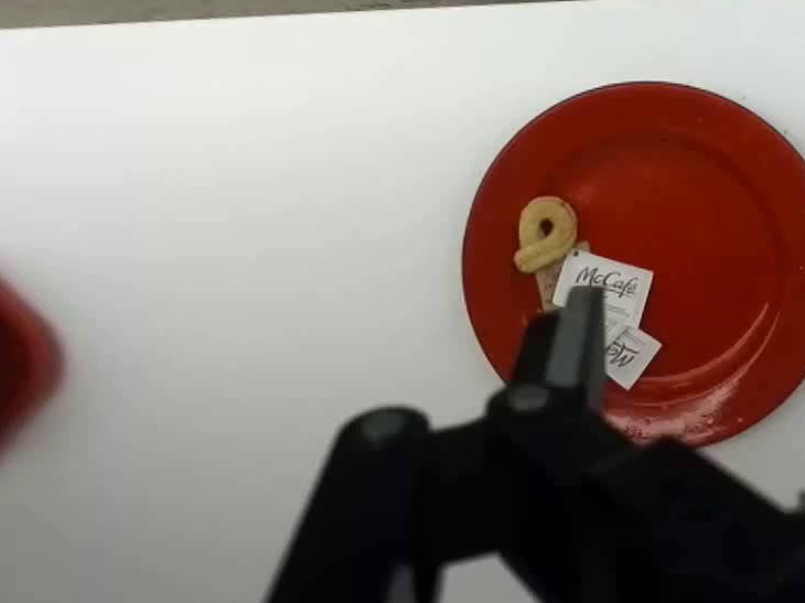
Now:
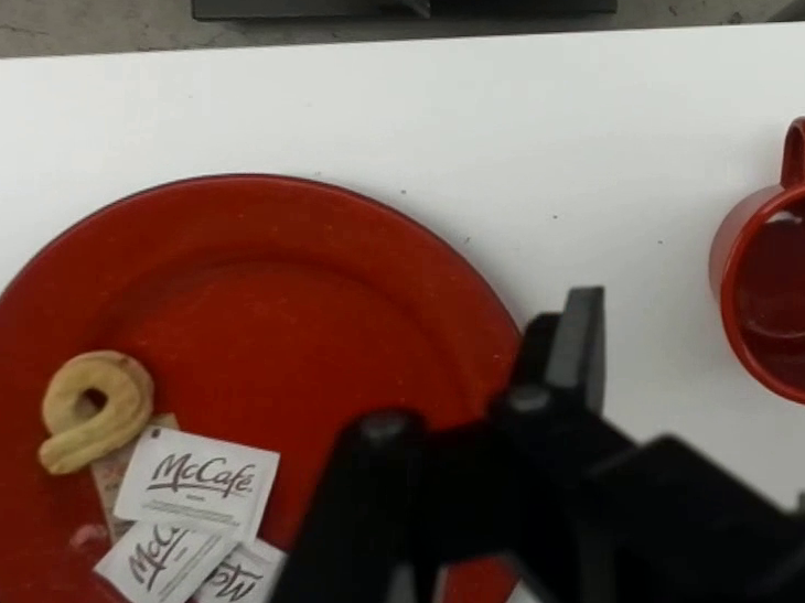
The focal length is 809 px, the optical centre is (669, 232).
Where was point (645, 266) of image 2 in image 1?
out of view
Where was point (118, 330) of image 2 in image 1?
[558, 184]
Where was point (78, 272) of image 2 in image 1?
[542, 143]
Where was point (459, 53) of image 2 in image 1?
[787, 0]
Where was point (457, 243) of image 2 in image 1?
[778, 133]
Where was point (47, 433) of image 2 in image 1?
[520, 246]
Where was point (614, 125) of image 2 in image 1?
out of view
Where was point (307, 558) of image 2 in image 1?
on the gripper
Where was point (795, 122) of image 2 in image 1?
out of view
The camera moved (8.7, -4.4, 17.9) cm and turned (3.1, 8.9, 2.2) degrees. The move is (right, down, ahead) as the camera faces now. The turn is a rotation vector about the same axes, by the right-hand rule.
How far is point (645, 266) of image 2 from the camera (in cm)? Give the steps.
In image 1: out of view, so can't triangulate
Estimated depth ≈ 39.3 cm
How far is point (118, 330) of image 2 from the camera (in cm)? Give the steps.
In image 1: (558, 184)
Lens distortion: small
Corrected for the turn = (558, 184) rotated by (-3.1, -8.9, -2.2) degrees = (425, 234)
Disparity in x = 425 - 118 = 307 px
Pixels from centre = 425 - 669 = -244 px
Depth = (focal length × move right - pixels from centre × move ahead) / disparity = (809 × 8.7 - (-244) × 17.9) / 307 = (7038.3 - (-4367.6)) / 307 = 11405.9 / 307 = 37.2 cm
